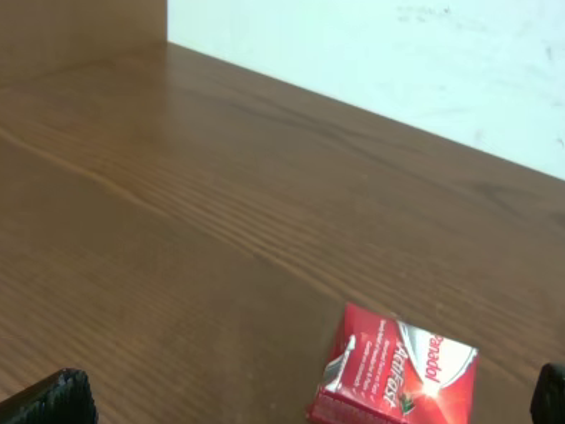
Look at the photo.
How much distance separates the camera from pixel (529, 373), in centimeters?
30.5 centimeters

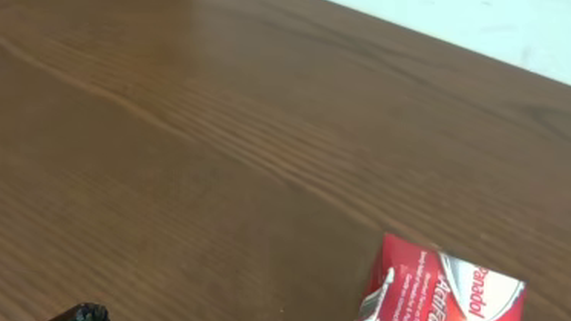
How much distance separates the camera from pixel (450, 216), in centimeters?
35.4 centimeters

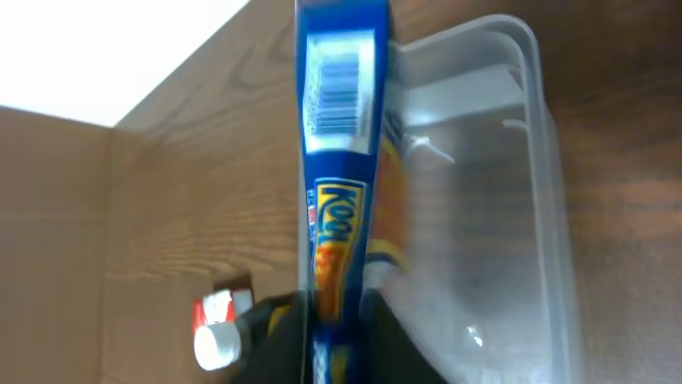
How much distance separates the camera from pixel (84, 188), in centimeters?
74.6 centimeters

